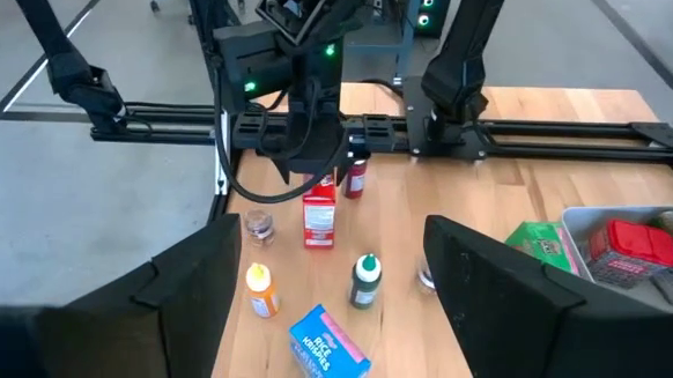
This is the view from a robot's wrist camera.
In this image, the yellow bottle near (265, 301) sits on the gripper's left.
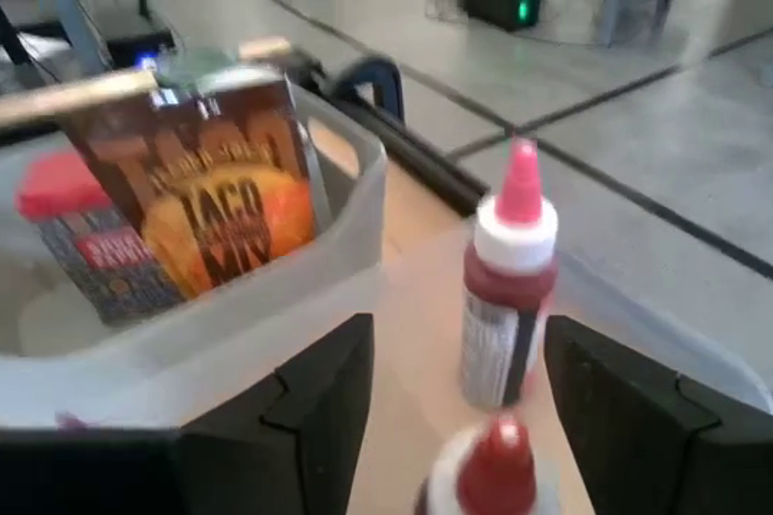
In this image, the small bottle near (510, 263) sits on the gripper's right.
